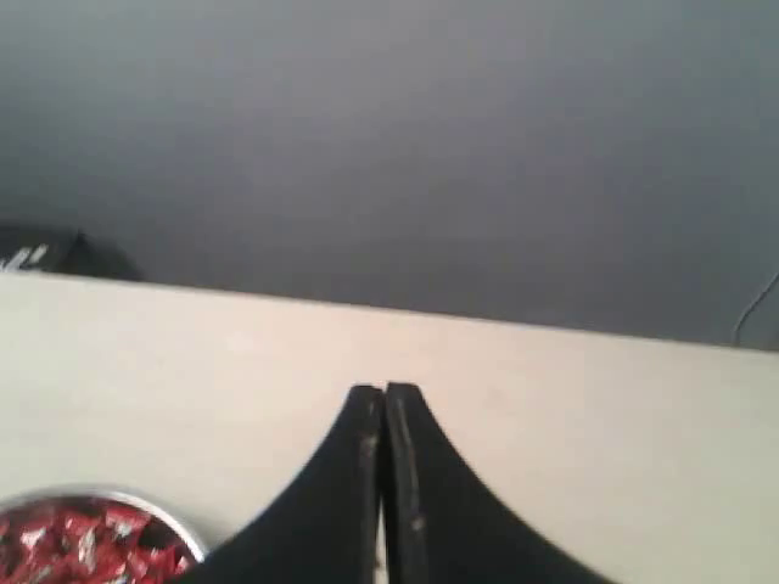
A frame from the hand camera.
Find how much the red candy at pixel (x=88, y=544) is above or below the end effector axis, per the wrist camera. I need it in centimeters. Roughly is fine. Just the number. Use signs: + is up.
Answer:
-24
How far does the red candy at pixel (x=88, y=544) sit to either side of the jaws in centimeters? Roughly is fine. Just the number. Positive means right.
Answer:
-19
